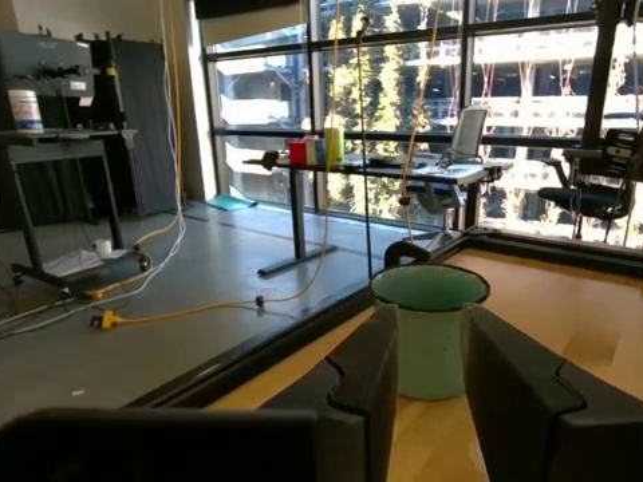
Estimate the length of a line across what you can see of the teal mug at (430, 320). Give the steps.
Actual size ≈ 13.3 cm
Edge pixels: (430, 264), (430, 399)
Size in pixels = 399 − 264 = 135 px
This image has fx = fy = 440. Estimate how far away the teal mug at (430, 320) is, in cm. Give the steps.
Depth = focal length × actual size / size in pixels = 440 × 13.3 / 135 = 43.3 cm
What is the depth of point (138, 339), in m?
2.191
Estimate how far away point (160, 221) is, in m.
4.191
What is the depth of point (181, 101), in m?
4.493
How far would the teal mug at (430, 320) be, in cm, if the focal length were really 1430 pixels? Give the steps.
Depth = focal length × actual size / size in pixels = 1430 × 13.3 / 135 = 140.9 cm
